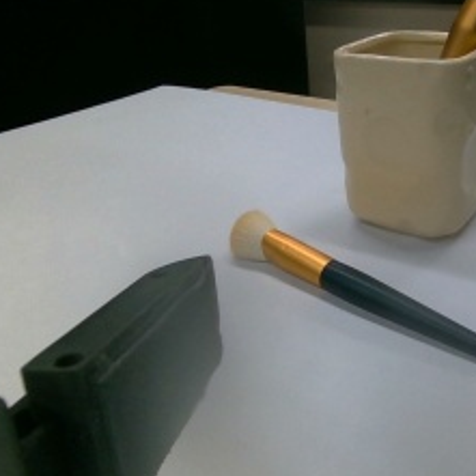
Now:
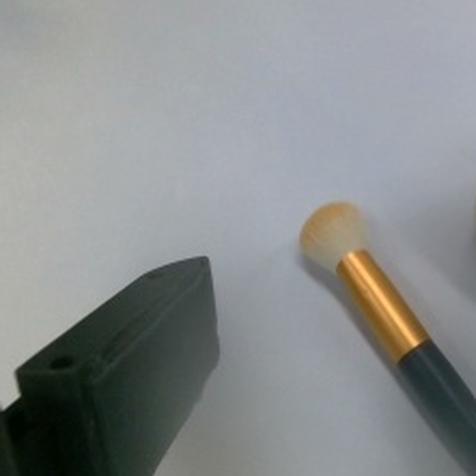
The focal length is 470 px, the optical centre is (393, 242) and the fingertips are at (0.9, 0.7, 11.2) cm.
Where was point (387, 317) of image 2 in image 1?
[301, 256]
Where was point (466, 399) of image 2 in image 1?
[372, 281]
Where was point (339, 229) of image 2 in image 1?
[256, 222]
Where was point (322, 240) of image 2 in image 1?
[245, 235]
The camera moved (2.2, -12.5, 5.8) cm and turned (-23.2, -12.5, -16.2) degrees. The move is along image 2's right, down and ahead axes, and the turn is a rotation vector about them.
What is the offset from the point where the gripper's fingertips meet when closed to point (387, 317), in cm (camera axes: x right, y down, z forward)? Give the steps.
Same point in image 1: (301, 256)
Lens distortion: small
Without the rotation = (301, 256) rotated by (23.2, 12.5, 16.2) degrees = (430, 47)
Parallax in y = 47 - 317 = -270 px
Pixels from centre = 47 - 242 = -195 px
Depth = (focal length * move down - pixels from centre * move ahead) / parallax = (470 * (-12.5) - (-195) * 5.8) / (-270) = (-5875 - (-1131)) / (-270) = -4744 / (-270) = 17.6 cm
Right of the camera = (x - centre x) * depth / focal length = (387 - 393) * 17.6 / 470 = -0.2 cm
Down from the camera = (y - centre y) * depth / focal length = (317 - 242) * 17.6 / 470 = 2.8 cm
From the fingertips = (right, down, depth) - fingertips = (-0.2, 2.8, 17.6) - (0.9, 0.7, 11.2) = (-1.1, 2.1, 6.4) cm
Between the fingers? no
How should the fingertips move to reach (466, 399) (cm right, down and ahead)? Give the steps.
Same point in image 1: (372, 281)
Lens distortion: small
Without the rotation = (372, 281) rotated by (23.2, 12.5, 16.2) degrees = (495, 94)
Parallax in y = 94 - 399 = -305 px
Pixels from centre = 94 - 242 = -148 px
Depth = (focal length * move down - pixels from centre * move ahead) / parallax = (470 * (-12.5) - (-148) * 5.8) / (-305) = (-5875 - (-858.4)) / (-305) = -5016.6 / (-305) = 16.4 cm
Right of the camera = (x - centre x) * depth / focal length = (466 - 393) * 16.4 / 470 = 2.5 cm
Down from the camera = (y - centre y) * depth / focal length = (399 - 242) * 16.4 / 470 = 5.5 cm
From the fingertips = (right, down, depth) - fingertips = (2.5, 5.5, 16.4) - (0.9, 0.7, 11.2) = (1.6, 4.8, 5.2) cm
Between the fingers? no
